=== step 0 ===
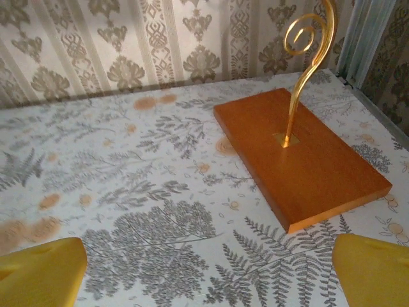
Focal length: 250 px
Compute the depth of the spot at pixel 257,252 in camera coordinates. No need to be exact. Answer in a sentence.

In this image, the depth of the spot at pixel 257,252 is roughly 23 centimeters.

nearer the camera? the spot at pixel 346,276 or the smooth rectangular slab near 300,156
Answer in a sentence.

Of the spot at pixel 346,276 and the smooth rectangular slab near 300,156, the one in front from the camera's view is the spot at pixel 346,276.

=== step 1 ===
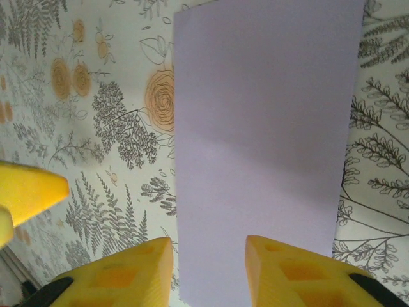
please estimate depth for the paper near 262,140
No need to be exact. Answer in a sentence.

From where the picture was taken, the paper near 262,140 is about 12 centimeters away.

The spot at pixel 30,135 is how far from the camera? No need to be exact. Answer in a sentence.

The picture puts the spot at pixel 30,135 at a depth of 32 centimeters.

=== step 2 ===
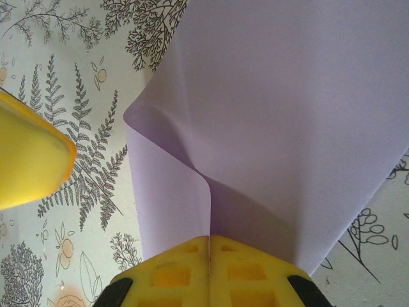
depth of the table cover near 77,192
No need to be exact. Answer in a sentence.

Relative to the camera, the table cover near 77,192 sits at a depth of 14 centimeters.

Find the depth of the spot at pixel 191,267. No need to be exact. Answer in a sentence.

The spot at pixel 191,267 is at a depth of 7 centimeters.

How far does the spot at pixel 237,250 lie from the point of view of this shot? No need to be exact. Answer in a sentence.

The range from the camera to the spot at pixel 237,250 is 8 centimeters.

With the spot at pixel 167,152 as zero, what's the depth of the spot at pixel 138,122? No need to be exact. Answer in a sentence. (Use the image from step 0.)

The additional distance from the camera to the spot at pixel 138,122, beyond the spot at pixel 167,152, is 5 centimeters.

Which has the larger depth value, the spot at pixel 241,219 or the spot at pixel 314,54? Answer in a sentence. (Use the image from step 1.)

Between the spot at pixel 241,219 and the spot at pixel 314,54, the one lying at greater depth is the spot at pixel 241,219.

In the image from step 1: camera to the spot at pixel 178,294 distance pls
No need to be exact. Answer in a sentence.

The camera's distance to the spot at pixel 178,294 comes out to 19 centimeters.

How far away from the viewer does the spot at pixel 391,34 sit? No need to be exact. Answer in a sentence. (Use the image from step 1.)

Along the camera's viewing axis, the spot at pixel 391,34 is 9 centimeters out.

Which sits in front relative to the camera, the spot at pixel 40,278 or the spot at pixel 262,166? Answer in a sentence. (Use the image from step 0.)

Measured from the camera, the closer of the spot at pixel 40,278 and the spot at pixel 262,166 is the spot at pixel 40,278.

